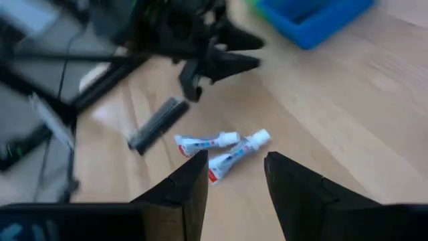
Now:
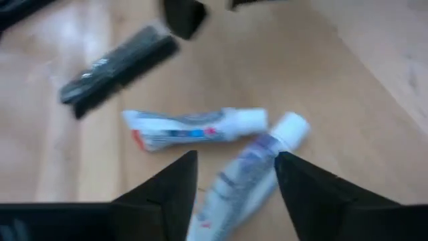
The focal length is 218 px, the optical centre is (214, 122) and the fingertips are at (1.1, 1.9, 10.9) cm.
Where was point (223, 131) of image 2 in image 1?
[219, 142]
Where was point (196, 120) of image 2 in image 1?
[206, 139]
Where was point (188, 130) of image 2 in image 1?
[203, 143]
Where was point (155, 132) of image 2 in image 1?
[188, 145]
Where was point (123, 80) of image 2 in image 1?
[162, 129]
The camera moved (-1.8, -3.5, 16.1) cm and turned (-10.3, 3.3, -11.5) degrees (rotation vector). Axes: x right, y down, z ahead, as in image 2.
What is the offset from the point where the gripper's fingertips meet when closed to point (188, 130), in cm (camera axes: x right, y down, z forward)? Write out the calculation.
Match in image 1: (203, 143)
Lens distortion: small
Without the rotation = (203, 143) rotated by (10.3, -3.3, 11.5) degrees = (190, 100)
Parallax in y = 100 - 130 = -30 px
Pixels from centre = 100 - 122 = -22 px
Depth = (focal length * move down - pixels from centre * move ahead) / parallax = (218 * (-3.5) - (-22) * 16.1) / (-30) = (-763 - (-354.2)) / (-30) = -408.8 / (-30) = 13.6 cm
Right of the camera = (x - centre x) * depth / focal length = (188 - 214) * 13.6 / 218 = -1.6 cm
Down from the camera = (y - centre y) * depth / focal length = (130 - 122) * 13.6 / 218 = 0.5 cm
Offset = (right, down, depth) - fingertips = (-1.6, 0.5, 13.6) - (1.1, 1.9, 10.9) = (-2.7, -1.4, 2.7) cm
Would closing now pinch that exact spot? no
